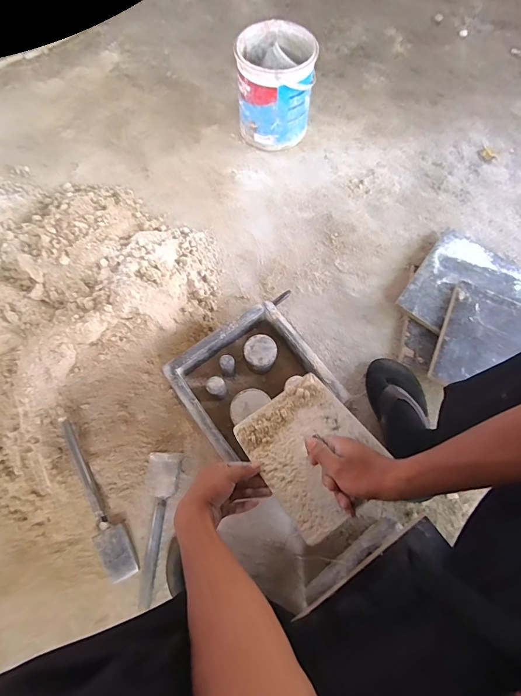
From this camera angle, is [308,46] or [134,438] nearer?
[134,438]

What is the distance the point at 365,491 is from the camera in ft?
1.377

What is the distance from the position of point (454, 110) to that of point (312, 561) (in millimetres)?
1148

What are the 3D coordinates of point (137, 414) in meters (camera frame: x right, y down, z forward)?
(-0.250, 0.135, 0.730)

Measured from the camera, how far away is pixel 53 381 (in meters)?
0.702

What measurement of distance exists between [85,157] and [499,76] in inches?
45.74

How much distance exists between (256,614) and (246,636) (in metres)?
0.020

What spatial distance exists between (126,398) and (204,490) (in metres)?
0.341

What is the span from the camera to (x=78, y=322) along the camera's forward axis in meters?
0.682

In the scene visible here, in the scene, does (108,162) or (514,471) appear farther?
(108,162)

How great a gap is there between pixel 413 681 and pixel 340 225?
807 millimetres

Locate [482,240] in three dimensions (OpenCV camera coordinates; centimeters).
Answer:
(53.7, -26.0, 86.9)

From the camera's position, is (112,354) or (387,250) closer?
(112,354)

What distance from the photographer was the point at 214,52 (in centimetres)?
104.8

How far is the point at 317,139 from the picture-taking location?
3.038ft

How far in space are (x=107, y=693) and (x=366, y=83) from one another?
4.239 ft

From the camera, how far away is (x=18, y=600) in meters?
0.642

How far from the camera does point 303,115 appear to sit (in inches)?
33.66

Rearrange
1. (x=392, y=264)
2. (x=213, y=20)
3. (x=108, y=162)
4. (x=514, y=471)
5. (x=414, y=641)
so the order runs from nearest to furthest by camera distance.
(x=414, y=641) → (x=514, y=471) → (x=392, y=264) → (x=108, y=162) → (x=213, y=20)

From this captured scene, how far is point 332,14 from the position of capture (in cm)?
110.5

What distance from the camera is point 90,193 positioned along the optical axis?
87.2 cm

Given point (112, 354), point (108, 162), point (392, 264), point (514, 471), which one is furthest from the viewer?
point (108, 162)

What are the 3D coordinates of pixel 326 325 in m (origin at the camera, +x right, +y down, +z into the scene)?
(0.148, -0.050, 0.800)
